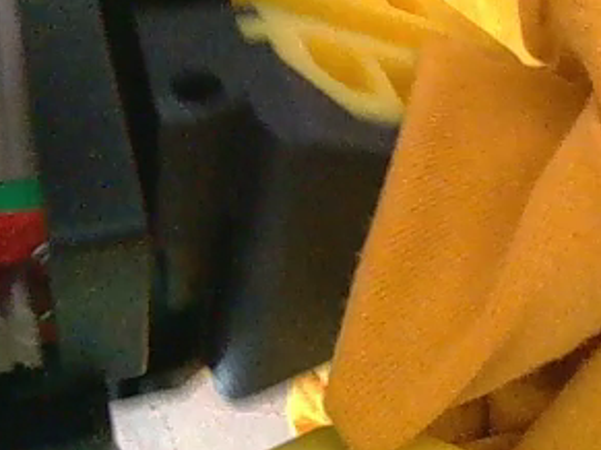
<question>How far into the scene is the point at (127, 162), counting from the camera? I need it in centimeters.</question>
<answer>Its depth is about 7.7 centimeters.</answer>
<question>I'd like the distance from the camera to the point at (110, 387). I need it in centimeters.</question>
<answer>8.8 centimeters from the camera.</answer>
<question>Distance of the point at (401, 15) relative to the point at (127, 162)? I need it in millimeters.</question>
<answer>Looks like 63 millimeters.</answer>
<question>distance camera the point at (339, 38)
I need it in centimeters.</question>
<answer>The depth is 10.8 centimeters.</answer>
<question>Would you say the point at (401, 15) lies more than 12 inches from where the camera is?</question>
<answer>no</answer>
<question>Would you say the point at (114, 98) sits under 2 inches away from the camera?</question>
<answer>no</answer>
